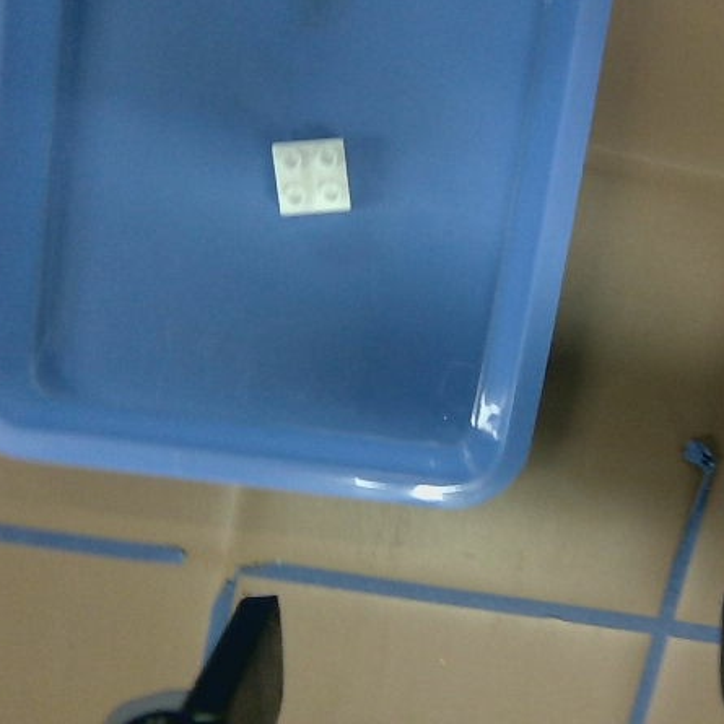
> Calculate the tool-frame translation, excluding approach, that aligns the gripper with the blue tray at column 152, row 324. Roughly is fine. Tell me briefly.
The move is 156 mm left and 40 mm up.
> Which way to the white block at column 309, row 170 from the tool tip, left or right? Tell me briefly.
Looks like left.
> What forward distance along the tool axis separates the fingertips from the blue tray? Roughly is fine. Tell me briefly.
About 208 mm.
> Estimate how much forward motion is left before the fingertips come level with the white block at column 309, row 170. Roughly is fine. Tell me briefly.
Approx. 194 mm.
